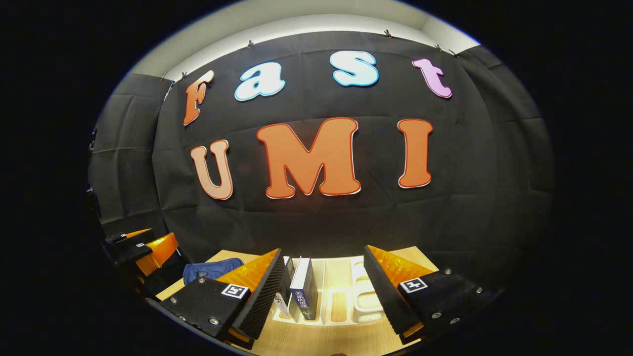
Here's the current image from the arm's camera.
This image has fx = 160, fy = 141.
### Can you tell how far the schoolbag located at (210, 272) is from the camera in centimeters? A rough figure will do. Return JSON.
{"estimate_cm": 42}

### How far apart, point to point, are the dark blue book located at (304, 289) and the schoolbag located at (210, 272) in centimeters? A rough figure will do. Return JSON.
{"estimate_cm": 43}

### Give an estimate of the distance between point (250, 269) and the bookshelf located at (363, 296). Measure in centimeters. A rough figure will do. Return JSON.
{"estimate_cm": 36}

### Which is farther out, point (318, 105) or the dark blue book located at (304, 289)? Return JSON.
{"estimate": "point (318, 105)"}

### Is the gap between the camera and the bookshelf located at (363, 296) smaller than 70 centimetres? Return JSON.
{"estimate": true}

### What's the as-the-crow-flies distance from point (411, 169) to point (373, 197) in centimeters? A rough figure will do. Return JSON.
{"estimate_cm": 20}

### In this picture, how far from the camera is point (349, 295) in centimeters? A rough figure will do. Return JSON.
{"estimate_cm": 41}

